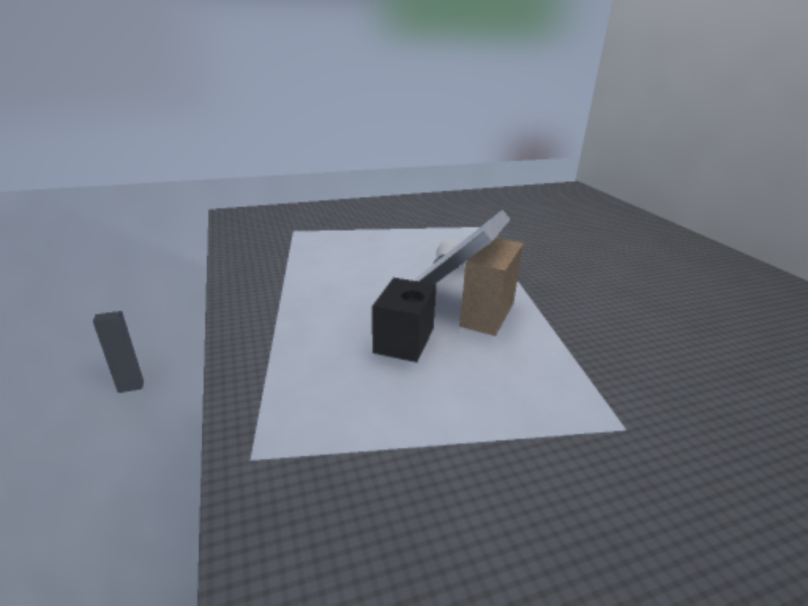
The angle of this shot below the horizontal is 30 deg.
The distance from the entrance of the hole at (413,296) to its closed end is 0.013 m.
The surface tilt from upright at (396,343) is 0 deg.
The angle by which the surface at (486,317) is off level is 90 deg.
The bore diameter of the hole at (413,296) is 0.033 m.
